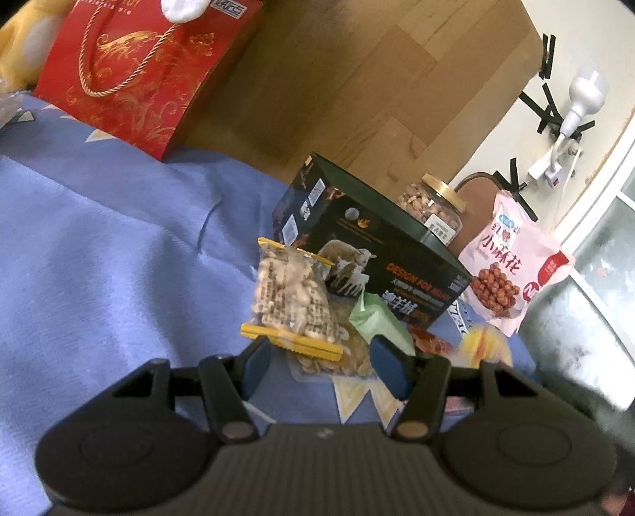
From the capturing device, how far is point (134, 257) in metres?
0.146

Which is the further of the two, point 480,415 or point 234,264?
point 234,264

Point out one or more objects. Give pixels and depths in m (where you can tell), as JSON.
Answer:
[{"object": "blue bedsheet", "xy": [99, 238], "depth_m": 0.138}, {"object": "yellow-edged clear snack packet", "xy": [292, 302]}]

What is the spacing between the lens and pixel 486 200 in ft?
1.644

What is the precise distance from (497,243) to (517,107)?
0.892 ft

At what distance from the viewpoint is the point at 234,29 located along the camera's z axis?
7.57 inches

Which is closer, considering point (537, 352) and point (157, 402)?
point (157, 402)

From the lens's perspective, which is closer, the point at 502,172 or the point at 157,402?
the point at 157,402

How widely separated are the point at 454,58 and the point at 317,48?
209 mm

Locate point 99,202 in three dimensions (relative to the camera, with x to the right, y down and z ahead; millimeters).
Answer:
(-154, -48, 155)

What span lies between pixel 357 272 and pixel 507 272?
0.399 meters

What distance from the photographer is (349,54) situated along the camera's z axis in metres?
0.322

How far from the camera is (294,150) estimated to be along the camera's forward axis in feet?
1.333

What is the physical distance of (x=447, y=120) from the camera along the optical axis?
15.91 inches

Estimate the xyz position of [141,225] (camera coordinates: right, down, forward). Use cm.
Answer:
(-11.9, -3.1, 16.5)

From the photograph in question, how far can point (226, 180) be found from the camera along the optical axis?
30.4cm

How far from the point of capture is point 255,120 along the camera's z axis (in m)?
0.364

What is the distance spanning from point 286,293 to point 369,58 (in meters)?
0.352
